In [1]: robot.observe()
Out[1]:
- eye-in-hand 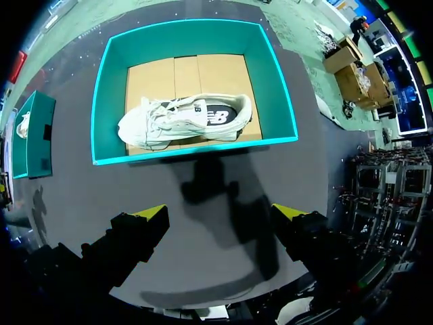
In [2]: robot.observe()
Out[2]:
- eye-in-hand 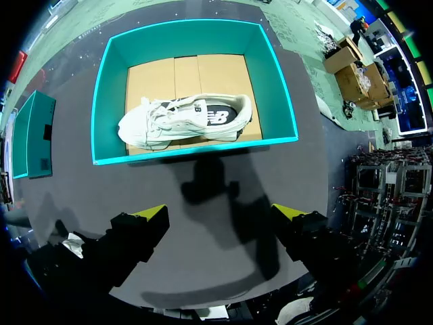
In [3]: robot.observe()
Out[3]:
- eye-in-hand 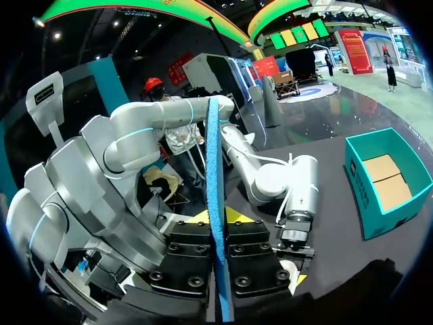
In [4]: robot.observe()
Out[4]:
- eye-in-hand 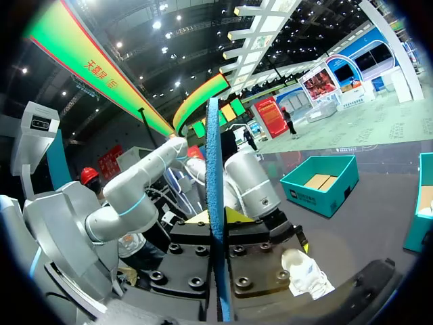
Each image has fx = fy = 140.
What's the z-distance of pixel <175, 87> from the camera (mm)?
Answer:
6973
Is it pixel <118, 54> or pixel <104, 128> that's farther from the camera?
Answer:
pixel <104, 128>
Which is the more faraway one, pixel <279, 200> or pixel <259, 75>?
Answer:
pixel <259, 75>
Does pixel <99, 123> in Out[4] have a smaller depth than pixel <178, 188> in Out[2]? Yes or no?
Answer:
No.
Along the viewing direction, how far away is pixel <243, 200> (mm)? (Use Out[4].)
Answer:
375
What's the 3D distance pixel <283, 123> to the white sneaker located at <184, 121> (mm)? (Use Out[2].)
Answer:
190
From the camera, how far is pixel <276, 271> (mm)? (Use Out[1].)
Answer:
372
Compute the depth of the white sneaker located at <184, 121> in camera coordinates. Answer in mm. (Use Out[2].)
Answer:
225
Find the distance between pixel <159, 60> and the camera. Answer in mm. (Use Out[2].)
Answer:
320
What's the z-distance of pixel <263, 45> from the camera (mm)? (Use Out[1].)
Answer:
249
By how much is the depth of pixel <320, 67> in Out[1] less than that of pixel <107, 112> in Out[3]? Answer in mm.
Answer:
252
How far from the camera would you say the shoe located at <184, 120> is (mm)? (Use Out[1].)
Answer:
222
